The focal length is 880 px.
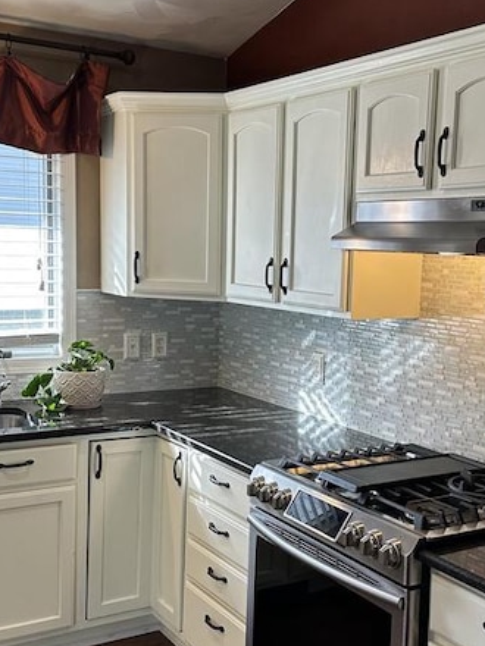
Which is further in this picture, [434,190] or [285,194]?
[285,194]

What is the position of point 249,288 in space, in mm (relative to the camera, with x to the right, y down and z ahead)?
(28, -132, 3392)

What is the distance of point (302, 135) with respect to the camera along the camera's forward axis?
3066 mm

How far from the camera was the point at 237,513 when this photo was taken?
2.88 m

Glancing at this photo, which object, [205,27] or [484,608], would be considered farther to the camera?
[205,27]

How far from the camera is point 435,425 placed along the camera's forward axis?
2.92 m

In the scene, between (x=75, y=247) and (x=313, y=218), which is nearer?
(x=313, y=218)

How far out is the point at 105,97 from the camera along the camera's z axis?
3724mm

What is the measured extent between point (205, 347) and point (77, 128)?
3.80ft

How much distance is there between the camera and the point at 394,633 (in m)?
2.11

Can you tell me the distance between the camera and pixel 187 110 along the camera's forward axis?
354 cm

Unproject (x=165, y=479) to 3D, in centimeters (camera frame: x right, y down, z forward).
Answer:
(-30, 61, 339)

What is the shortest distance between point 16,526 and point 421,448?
1491 mm

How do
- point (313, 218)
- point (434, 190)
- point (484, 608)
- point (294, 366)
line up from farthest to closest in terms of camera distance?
point (294, 366) → point (313, 218) → point (434, 190) → point (484, 608)

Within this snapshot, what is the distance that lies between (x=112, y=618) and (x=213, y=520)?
0.76m

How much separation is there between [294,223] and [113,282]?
39.4 inches

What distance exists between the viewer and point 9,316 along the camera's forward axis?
12.4 feet

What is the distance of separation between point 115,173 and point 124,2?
0.68 meters

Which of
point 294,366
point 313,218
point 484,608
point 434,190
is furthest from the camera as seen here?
point 294,366

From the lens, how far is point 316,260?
9.84ft

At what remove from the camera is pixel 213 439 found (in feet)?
10.2

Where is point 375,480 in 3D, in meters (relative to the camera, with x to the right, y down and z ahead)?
(0.37, 0.44, 2.43)

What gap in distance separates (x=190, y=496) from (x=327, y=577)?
3.12 feet
